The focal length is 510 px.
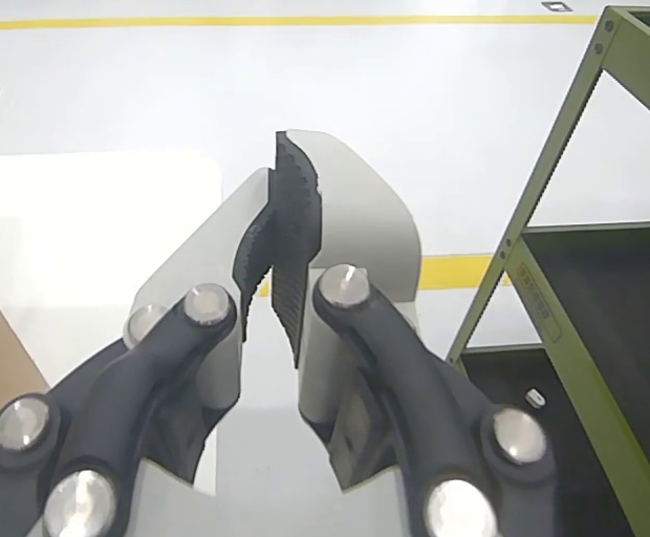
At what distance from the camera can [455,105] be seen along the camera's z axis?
5.884 ft

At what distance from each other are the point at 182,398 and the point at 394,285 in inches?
1.89

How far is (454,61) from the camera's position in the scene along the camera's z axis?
2002 mm

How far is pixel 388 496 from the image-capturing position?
0.070 m

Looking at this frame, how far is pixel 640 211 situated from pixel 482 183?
45.8 cm

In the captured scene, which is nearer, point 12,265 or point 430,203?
point 12,265

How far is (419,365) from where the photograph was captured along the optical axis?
8.3 centimetres

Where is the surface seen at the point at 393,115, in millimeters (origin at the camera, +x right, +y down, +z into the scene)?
(225, -522, 1722)

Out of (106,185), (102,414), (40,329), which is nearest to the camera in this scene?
(102,414)

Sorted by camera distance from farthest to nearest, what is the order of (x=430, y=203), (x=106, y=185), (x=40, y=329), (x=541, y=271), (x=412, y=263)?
1. (x=430, y=203)
2. (x=541, y=271)
3. (x=106, y=185)
4. (x=40, y=329)
5. (x=412, y=263)

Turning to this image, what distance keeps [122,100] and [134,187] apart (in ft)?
4.446

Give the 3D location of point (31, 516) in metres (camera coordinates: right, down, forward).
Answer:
(-0.036, 0.030, 0.063)

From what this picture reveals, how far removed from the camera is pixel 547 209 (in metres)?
1.478

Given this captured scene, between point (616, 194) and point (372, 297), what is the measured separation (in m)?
1.704

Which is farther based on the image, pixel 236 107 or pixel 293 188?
pixel 236 107

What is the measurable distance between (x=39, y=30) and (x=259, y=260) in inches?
95.36

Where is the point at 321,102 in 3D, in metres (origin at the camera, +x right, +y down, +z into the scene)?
(-0.028, -0.583, 1.740)

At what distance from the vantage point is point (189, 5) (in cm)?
215.6

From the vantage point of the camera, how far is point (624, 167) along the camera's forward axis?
64.29 inches

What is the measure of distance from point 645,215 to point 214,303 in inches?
66.96

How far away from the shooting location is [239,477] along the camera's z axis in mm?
940

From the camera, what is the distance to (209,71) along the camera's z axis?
1.810 meters
